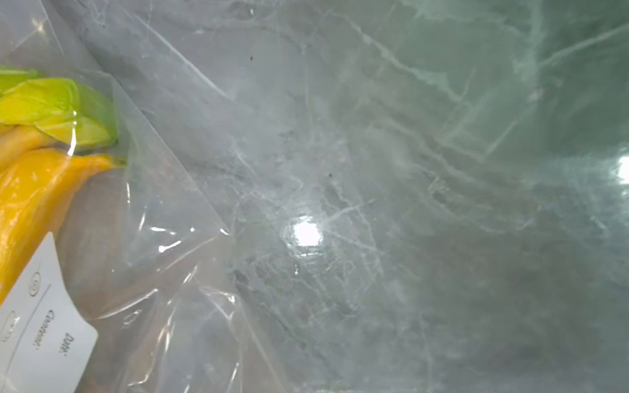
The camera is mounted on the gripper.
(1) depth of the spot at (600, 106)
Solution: That's 12.4 cm.
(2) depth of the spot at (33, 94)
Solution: That's 19.7 cm.
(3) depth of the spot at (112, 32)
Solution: That's 22.5 cm.
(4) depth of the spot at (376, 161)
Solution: That's 15.5 cm.
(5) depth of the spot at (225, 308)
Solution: That's 18.2 cm.
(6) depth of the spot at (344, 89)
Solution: That's 16.3 cm.
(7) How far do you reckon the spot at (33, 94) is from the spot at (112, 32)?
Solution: approx 4.8 cm
